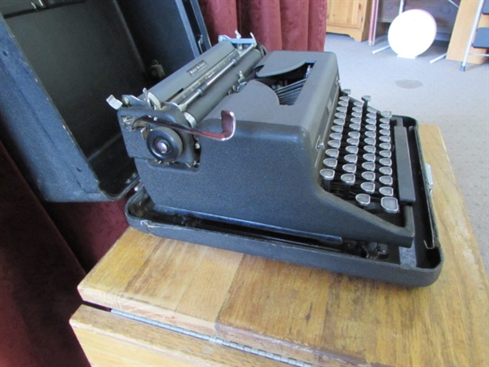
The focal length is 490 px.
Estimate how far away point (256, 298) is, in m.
0.452
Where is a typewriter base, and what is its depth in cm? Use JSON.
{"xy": [282, 245], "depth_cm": 45.4}
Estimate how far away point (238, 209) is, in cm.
47.1
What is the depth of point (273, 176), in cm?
43.3
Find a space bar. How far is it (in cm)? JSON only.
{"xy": [403, 165], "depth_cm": 52.1}
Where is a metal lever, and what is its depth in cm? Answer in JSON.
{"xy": [179, 121], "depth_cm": 43.9}
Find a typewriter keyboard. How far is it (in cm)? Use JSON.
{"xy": [367, 156], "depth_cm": 52.1}
